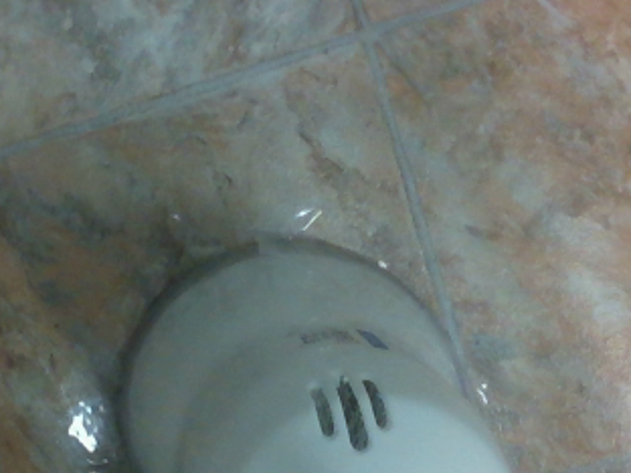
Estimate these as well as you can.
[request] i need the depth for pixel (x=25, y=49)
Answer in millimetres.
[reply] 479mm
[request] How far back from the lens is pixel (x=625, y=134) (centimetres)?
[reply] 51.3cm
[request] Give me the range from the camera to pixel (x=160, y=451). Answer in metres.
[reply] 0.456m
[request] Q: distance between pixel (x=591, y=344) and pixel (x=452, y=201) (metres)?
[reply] 0.084m
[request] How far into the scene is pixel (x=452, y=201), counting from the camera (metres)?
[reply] 0.507m
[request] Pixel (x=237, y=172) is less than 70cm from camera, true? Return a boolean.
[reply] true
